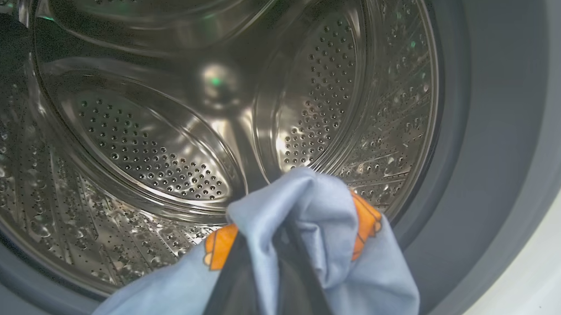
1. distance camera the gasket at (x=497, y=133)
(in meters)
0.134 m.
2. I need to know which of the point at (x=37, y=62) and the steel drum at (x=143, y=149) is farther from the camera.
The steel drum at (x=143, y=149).
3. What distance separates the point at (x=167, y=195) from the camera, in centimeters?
47.8 cm.
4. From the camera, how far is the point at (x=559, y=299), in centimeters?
17.9 cm.
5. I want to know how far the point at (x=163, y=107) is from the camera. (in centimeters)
43.2 cm.
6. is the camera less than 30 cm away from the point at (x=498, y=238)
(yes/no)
Yes.
